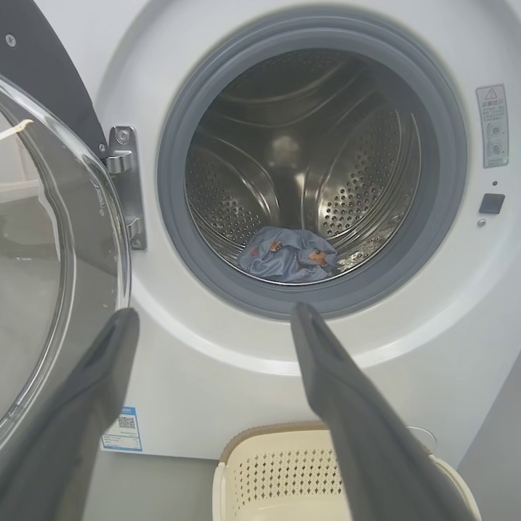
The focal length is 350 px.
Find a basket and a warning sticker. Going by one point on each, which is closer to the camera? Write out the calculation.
Basket: at (267, 471), depth ≈ 49.2 cm
Warning sticker: at (493, 124), depth ≈ 33.8 cm
Depths: 33.8 < 49.2
Closer to the camera: warning sticker
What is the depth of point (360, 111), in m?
0.61
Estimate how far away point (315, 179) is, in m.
0.66
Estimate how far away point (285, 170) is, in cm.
67.9
